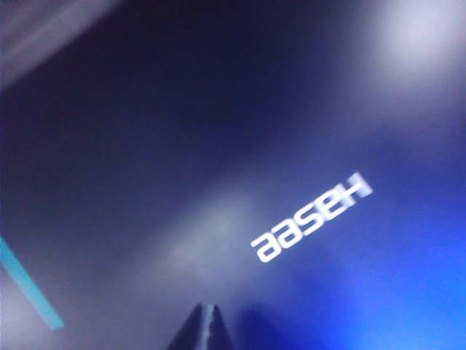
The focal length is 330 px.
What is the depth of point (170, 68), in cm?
17.7
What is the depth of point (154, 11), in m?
0.18
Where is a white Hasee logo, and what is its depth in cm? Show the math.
Location: (337, 200)
Edges: (257, 253), (364, 181)
Size in pixels = √((364 − 257)² + (253 − 181)²) = 129 px
Physical size ≈ 6.4 cm
Distance from the camera = focal length × physical size / size in pixels = 330 × 6.4 / 129 = 16.4 cm
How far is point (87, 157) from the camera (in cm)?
17.8
